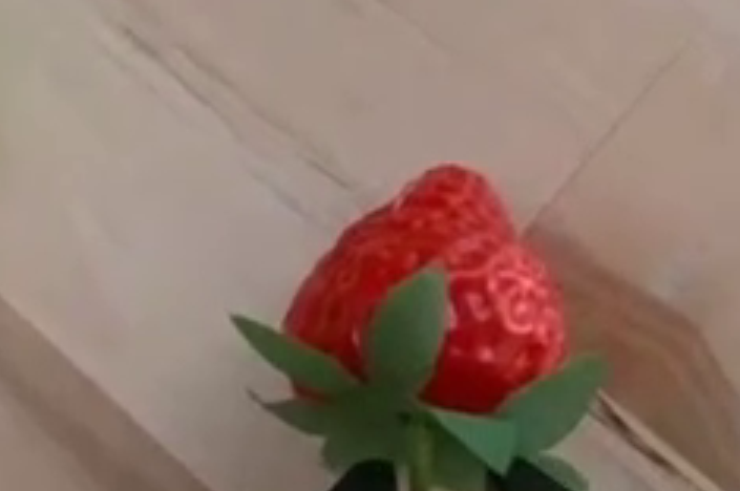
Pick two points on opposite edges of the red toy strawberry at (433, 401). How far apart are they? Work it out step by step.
True span ≈ 3.0 cm
Opposite edges: (331, 464), (563, 323)
Apparent span = √((563 − 331)² + (464 − 323)²) = 271 px
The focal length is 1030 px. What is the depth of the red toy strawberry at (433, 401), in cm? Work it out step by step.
Depth = focal length × true span / apparent span = 1030 × 3.0 / 271 = 11.4 cm
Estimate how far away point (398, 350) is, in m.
0.11
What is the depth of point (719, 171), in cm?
12.0
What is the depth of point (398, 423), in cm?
11.0
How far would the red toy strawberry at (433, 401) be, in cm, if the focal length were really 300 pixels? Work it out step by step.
Depth = focal length × true span / apparent span = 300 × 3.0 / 271 = 3.3 cm
